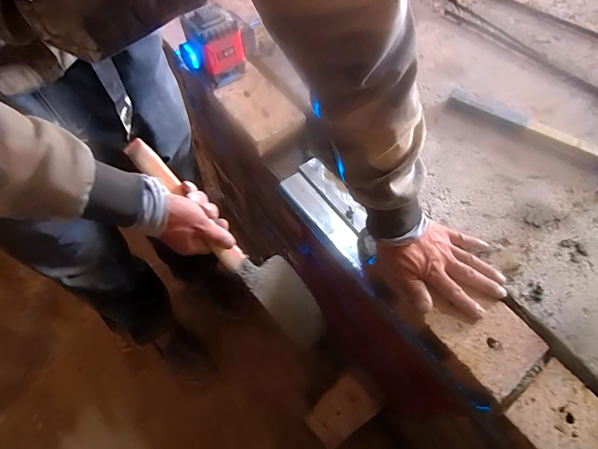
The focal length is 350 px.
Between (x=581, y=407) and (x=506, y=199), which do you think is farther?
(x=506, y=199)

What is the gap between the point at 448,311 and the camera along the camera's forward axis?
45.4 cm

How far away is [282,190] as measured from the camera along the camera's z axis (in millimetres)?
647

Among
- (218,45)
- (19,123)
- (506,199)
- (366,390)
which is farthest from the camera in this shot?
(366,390)

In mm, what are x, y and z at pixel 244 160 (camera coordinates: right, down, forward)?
(-116, -137, 780)

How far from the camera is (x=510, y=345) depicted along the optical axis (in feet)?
1.415

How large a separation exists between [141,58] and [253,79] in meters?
0.253

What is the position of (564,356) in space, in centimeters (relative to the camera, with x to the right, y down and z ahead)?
(34.3, 17.0, 42.6)

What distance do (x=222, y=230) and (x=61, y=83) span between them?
0.280 m

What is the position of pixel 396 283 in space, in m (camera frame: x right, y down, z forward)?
(0.134, 0.082, 0.470)

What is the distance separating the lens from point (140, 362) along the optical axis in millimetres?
1106

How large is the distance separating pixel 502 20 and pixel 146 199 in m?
0.887

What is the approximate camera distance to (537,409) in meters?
0.397

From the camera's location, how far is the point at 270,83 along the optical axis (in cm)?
69.6

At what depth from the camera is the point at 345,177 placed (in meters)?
0.411

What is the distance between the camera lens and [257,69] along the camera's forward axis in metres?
0.718

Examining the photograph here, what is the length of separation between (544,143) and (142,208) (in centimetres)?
65.4

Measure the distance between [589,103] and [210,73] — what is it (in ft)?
2.403

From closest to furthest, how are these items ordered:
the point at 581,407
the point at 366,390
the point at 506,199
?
the point at 581,407
the point at 506,199
the point at 366,390

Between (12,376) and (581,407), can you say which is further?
(12,376)

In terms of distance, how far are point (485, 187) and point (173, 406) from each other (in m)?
1.021

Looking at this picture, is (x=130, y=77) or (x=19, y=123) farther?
(x=130, y=77)

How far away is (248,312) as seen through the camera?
42.33 inches
